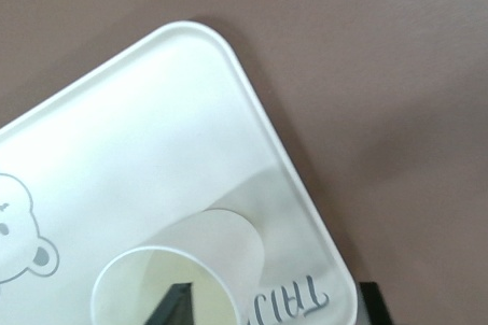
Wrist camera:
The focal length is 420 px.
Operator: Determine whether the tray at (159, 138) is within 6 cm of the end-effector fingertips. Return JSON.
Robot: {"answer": false}
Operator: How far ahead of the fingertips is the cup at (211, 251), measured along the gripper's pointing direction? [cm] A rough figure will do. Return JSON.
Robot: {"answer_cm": 3}
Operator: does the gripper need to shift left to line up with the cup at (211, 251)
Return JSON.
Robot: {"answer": true}
